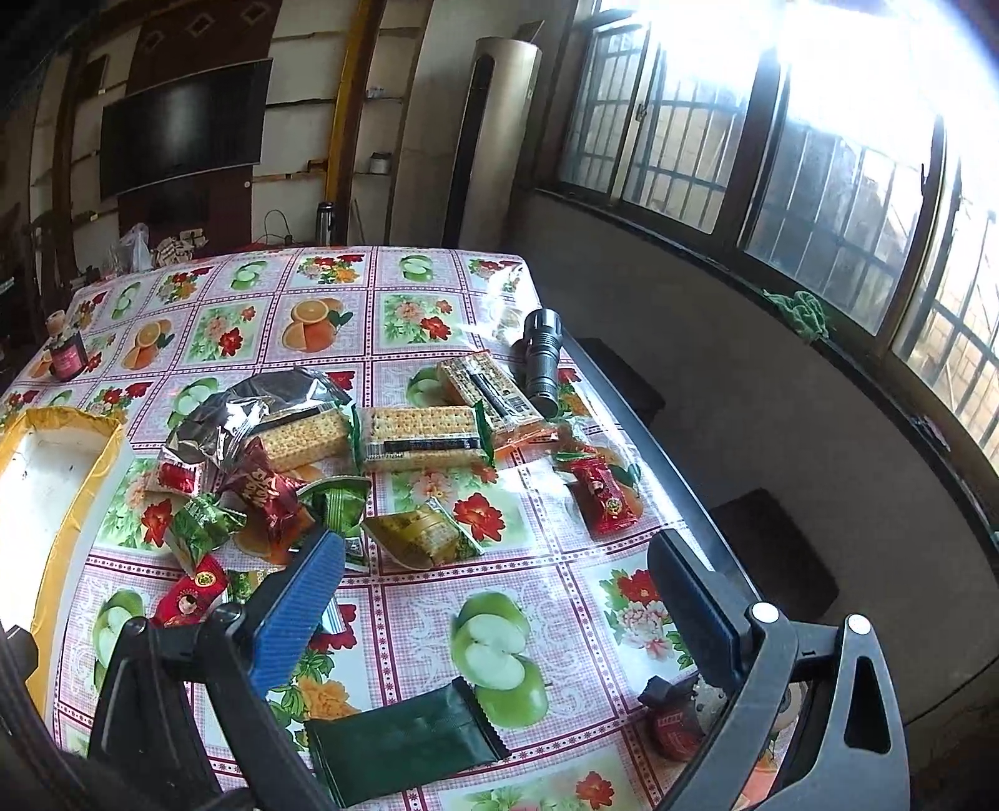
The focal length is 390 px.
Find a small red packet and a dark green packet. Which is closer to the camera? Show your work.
Small red packet: pixel (605, 508), depth: about 27.2 cm
Dark green packet: pixel (431, 736), depth: about 13.9 cm
Depths: 13.9 < 27.2
Answer: dark green packet
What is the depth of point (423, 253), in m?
0.536
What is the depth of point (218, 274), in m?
0.417
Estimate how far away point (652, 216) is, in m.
1.223
